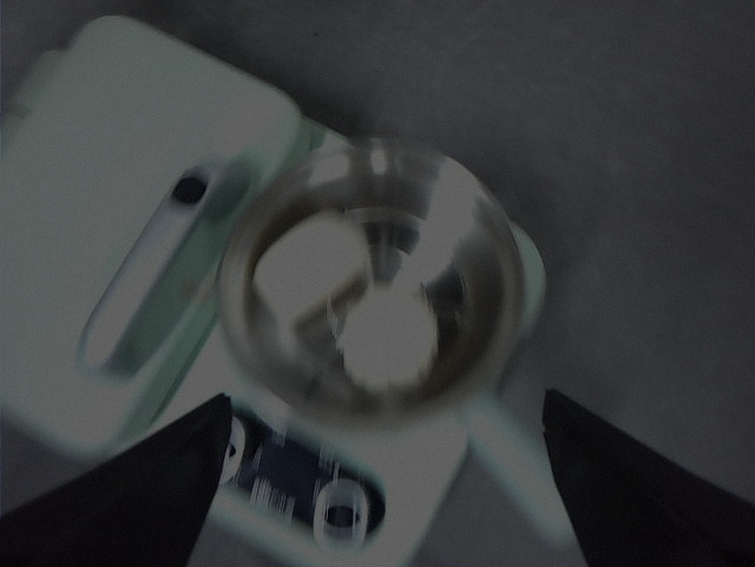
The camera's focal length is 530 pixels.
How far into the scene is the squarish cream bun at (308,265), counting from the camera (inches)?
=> 11.0 in
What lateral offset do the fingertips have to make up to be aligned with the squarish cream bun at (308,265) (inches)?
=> 1.7 in left
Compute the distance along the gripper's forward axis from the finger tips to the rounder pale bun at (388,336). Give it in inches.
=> 6.0 in
